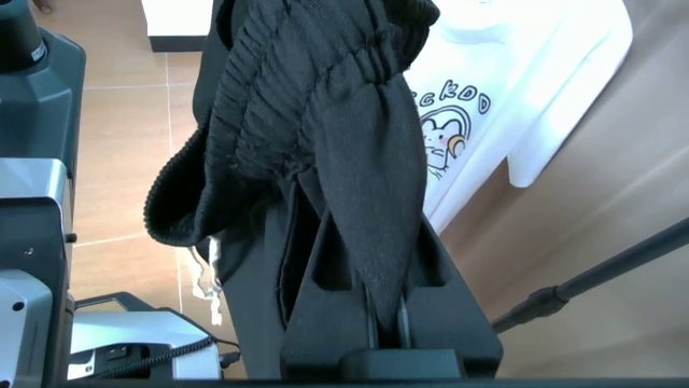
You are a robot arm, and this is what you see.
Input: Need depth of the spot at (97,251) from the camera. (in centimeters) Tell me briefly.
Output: The spot at (97,251) sits 118.7 centimeters from the camera.
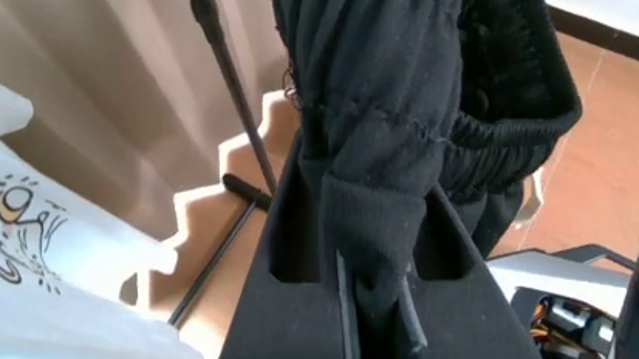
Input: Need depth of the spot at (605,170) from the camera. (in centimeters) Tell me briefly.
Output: The spot at (605,170) sits 137.2 centimeters from the camera.
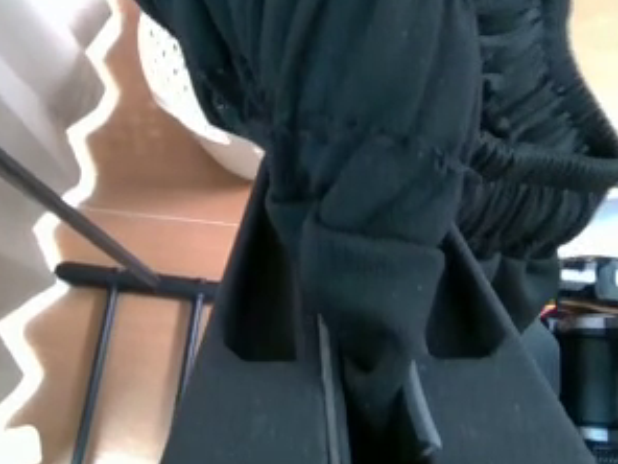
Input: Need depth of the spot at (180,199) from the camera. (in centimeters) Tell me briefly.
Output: The spot at (180,199) sits 133.0 centimeters from the camera.
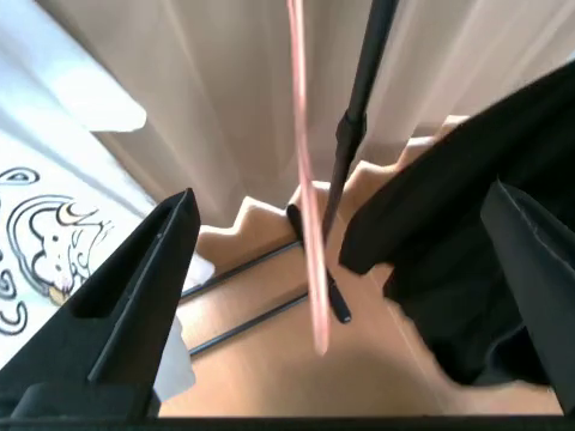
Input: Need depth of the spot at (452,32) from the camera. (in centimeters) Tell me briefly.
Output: The spot at (452,32) sits 75.8 centimeters from the camera.
